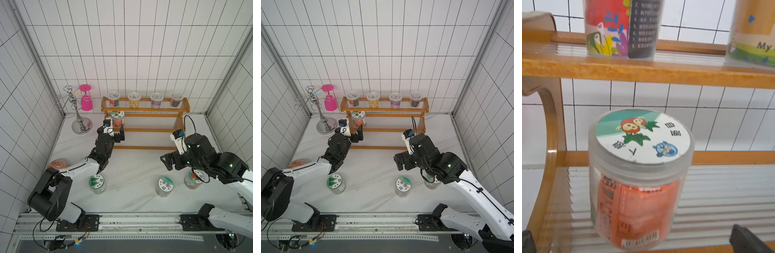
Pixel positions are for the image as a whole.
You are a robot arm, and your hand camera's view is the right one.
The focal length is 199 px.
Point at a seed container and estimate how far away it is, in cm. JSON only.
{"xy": [639, 178], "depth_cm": 12.9}
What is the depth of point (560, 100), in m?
0.207
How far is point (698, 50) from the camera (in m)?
0.198
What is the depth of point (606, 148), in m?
0.136
